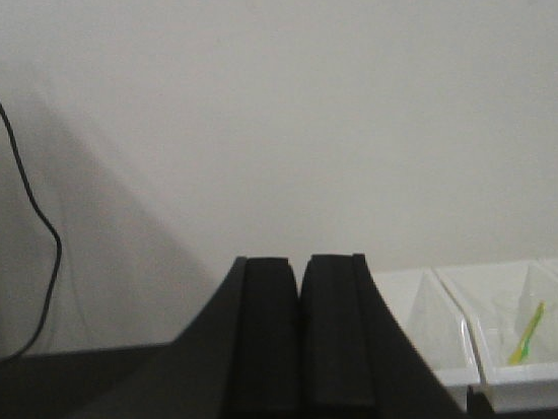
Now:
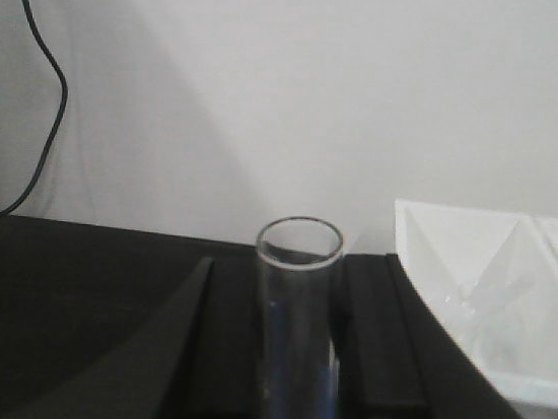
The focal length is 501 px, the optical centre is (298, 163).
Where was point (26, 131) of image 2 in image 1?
[30, 285]
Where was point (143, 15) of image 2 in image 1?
[118, 176]
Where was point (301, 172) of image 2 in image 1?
hidden
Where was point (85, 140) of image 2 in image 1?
[80, 282]
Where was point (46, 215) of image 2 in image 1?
[51, 355]
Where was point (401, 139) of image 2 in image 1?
[329, 229]
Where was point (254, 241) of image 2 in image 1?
hidden
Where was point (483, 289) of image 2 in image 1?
[409, 328]
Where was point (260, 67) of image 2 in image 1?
[213, 197]
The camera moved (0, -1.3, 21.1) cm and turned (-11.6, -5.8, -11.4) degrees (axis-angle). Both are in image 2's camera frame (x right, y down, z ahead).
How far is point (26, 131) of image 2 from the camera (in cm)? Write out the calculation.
Match in image 1: (30, 285)
Lens distortion: small
Corrected for the turn = (30, 285) rotated by (11.6, 5.8, 11.4) degrees = (88, 132)
Disparity in x = 88 − 26 = 62 px
Pixels from centre = 88 − 298 = -210 px
Depth = (focal length × move right − pixels from centre × move ahead) / disparity = (501 × 0 − (-210) × 21.1) / 62 = (0 − (-4431)) / 62 = 4431 / 62 = 71.5 cm
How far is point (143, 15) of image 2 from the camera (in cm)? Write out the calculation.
Match in image 1: (118, 176)
Lens distortion: small
Corrected for the turn = (118, 176) rotated by (11.6, 5.8, 11.4) degrees = (181, 45)
Disparity in x = 181 − 143 = 38 px
Pixels from centre = 181 − 298 = -117 px
Depth = (focal length × move right − pixels from centre × move ahead) / disparity = (501 × 0 − (-117) × 21.1) / 38 = (0 − (-2468.7)) / 38 = 2468.7 / 38 = 65.0 cm
